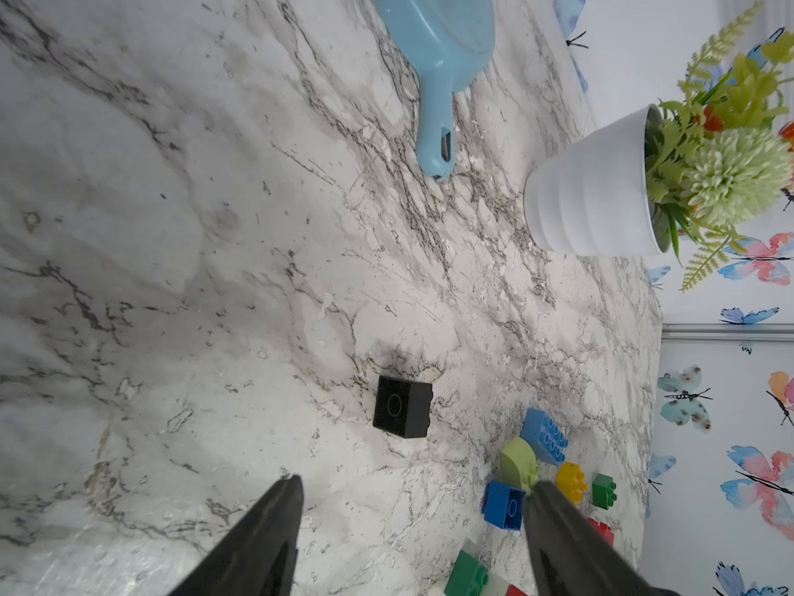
| lateral correction for the blue brick at pixel (543, 435) | Right. |
| depth to the blue brick at pixel (543, 435) | 13 inches. |
